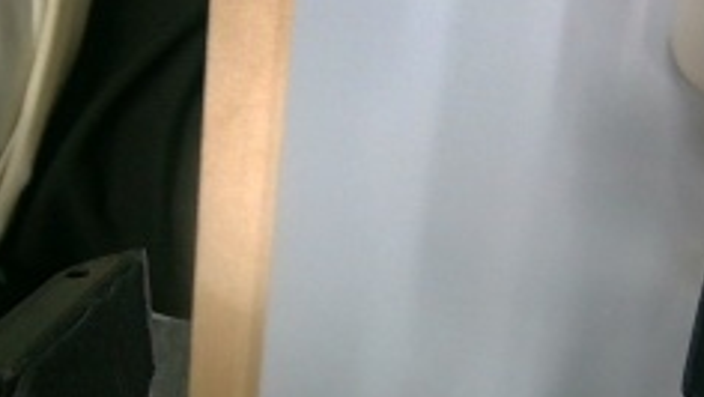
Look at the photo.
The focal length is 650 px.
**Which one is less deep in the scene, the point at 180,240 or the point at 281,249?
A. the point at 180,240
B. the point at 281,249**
B. the point at 281,249

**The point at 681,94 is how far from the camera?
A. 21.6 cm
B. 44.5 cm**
A. 21.6 cm

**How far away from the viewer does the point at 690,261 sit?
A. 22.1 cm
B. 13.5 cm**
A. 22.1 cm

